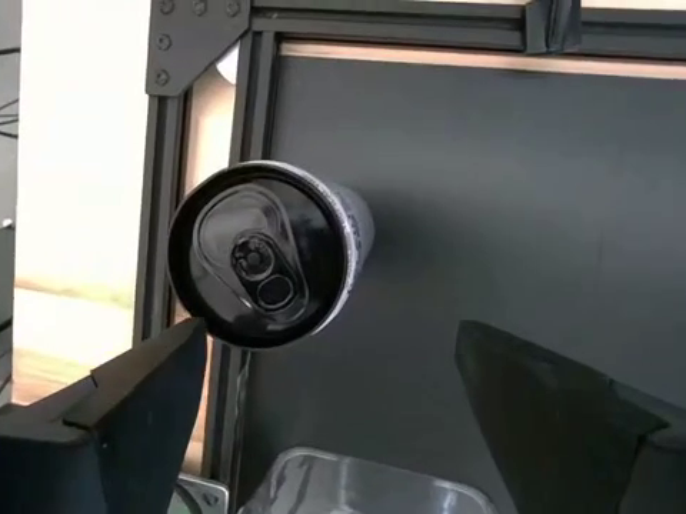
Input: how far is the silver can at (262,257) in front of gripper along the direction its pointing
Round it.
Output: around 3 cm
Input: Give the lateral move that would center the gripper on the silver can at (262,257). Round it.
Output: left 2 cm
